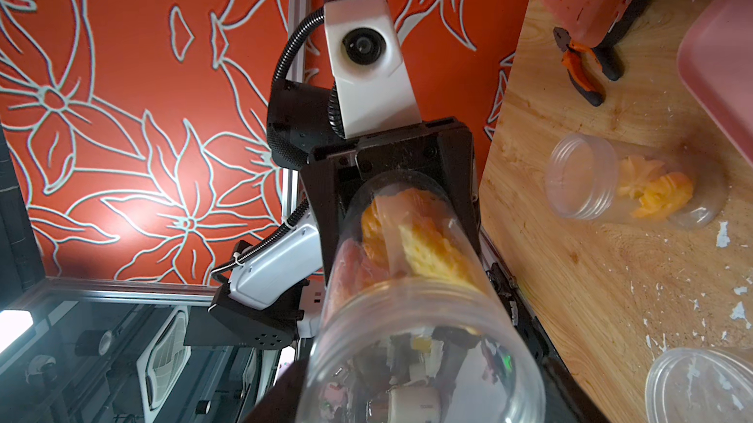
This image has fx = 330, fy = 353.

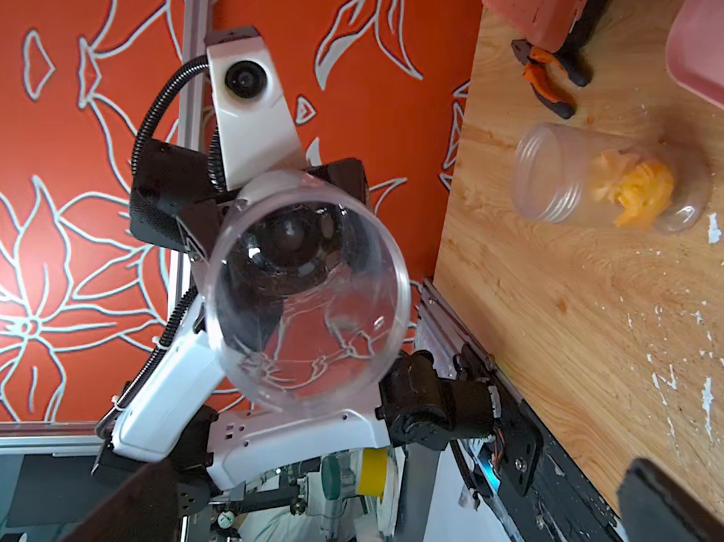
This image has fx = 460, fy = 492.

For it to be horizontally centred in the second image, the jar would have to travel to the left.
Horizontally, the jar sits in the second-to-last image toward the right.
